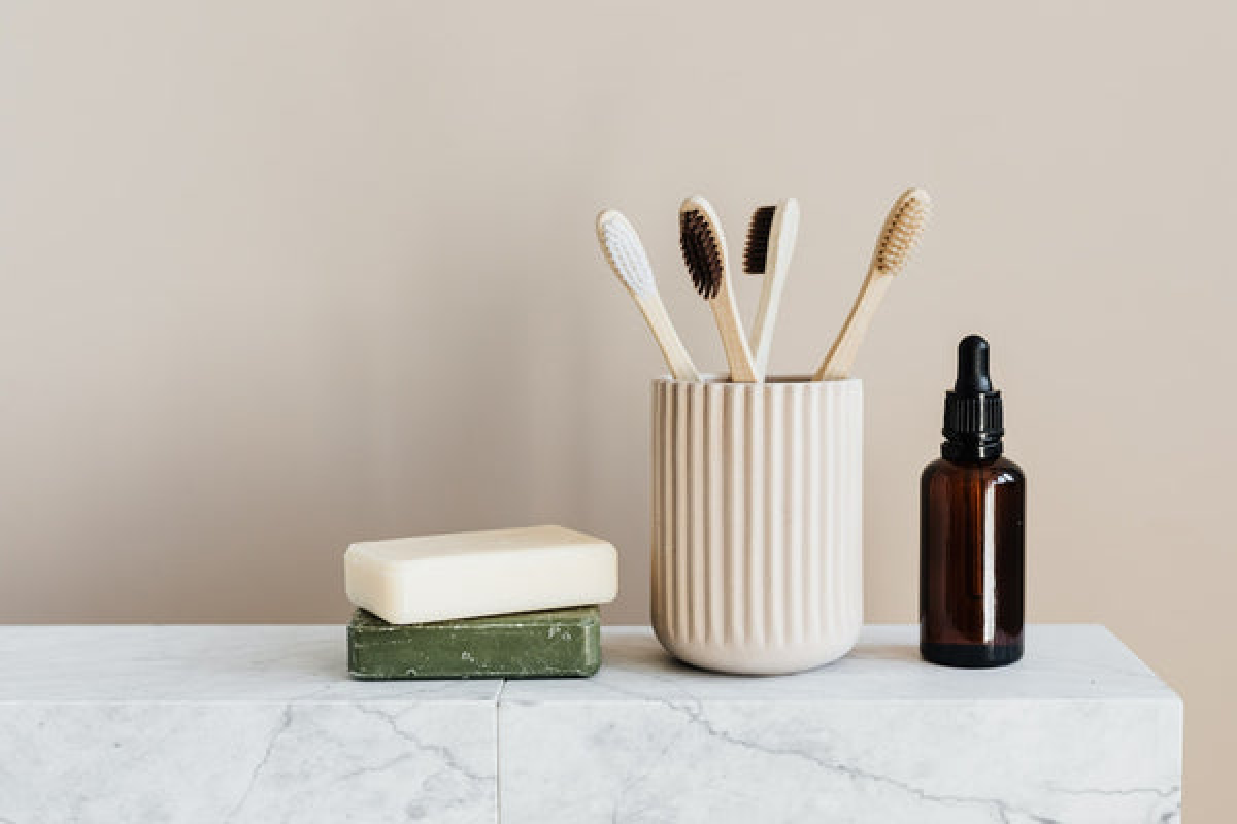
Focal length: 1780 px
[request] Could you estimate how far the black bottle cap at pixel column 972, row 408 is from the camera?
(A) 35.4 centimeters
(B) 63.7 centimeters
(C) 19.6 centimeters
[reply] (B) 63.7 centimeters
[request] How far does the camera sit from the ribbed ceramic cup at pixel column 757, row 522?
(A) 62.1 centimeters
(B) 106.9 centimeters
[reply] (A) 62.1 centimeters
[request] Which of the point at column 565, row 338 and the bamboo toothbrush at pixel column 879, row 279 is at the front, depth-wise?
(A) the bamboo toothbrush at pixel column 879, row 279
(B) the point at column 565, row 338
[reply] (A) the bamboo toothbrush at pixel column 879, row 279
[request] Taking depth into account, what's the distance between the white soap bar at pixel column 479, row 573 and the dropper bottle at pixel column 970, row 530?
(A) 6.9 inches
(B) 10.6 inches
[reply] (A) 6.9 inches
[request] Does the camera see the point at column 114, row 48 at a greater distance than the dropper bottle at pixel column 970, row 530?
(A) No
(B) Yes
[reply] (B) Yes
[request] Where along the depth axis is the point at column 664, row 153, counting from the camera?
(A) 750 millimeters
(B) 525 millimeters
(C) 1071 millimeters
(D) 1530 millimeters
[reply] (A) 750 millimeters
